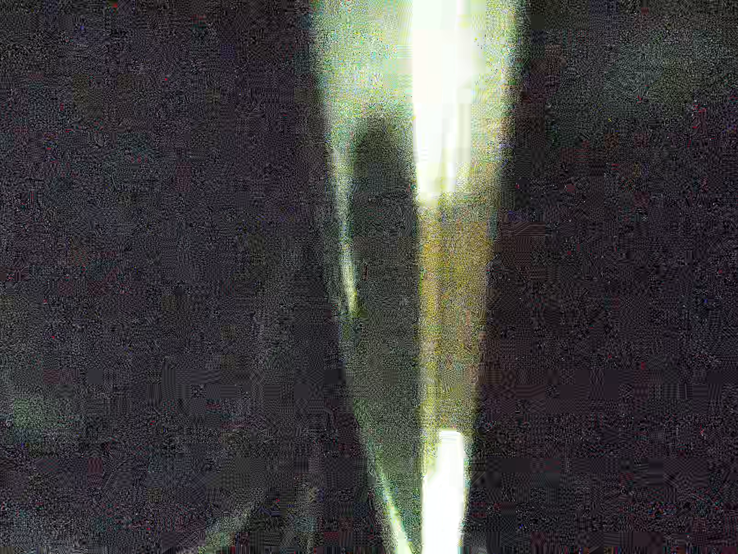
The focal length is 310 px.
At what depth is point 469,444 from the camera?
0.173 ft

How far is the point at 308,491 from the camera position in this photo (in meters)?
0.07

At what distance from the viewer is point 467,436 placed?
0.172 feet

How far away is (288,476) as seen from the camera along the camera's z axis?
0.08 m

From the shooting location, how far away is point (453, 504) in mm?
63

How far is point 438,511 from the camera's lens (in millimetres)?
63

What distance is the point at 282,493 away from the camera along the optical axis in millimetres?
71

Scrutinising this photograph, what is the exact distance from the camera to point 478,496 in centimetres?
4.8
